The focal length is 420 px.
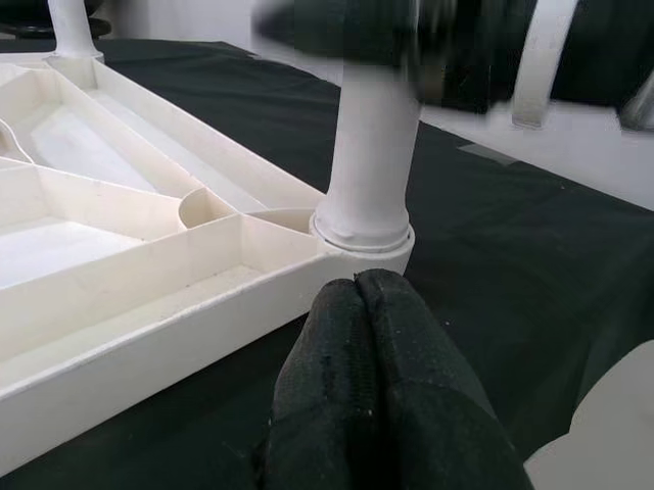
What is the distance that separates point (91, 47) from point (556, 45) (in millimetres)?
537

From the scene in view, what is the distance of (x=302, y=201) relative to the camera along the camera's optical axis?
0.28m

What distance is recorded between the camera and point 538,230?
13.17 inches

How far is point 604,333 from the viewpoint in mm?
263

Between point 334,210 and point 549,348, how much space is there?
145mm

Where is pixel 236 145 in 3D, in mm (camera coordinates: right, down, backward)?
(-71, -77, -322)

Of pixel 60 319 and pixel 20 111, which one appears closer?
pixel 60 319

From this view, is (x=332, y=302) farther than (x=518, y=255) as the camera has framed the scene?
No

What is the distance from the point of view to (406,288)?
8.5 cm

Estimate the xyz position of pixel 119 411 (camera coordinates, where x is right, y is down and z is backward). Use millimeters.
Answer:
(-82, 66, -163)

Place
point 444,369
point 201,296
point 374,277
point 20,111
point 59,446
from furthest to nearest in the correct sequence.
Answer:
point 20,111 → point 201,296 → point 59,446 → point 374,277 → point 444,369

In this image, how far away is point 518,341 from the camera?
230 millimetres

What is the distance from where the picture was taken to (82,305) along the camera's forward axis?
0.629 ft

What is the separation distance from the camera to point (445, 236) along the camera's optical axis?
31.0 centimetres

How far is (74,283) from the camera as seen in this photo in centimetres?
18.5

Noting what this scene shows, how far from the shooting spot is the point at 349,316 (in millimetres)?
75

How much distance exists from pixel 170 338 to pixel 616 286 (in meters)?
0.29

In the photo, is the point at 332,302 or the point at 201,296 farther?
the point at 201,296

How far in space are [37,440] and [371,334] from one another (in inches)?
5.46

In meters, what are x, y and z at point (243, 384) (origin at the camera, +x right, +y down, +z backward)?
(-0.038, 0.062, -0.184)

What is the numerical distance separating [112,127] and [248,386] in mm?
283

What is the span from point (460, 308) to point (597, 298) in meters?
0.11

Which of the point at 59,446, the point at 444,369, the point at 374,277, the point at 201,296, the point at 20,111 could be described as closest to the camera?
the point at 444,369
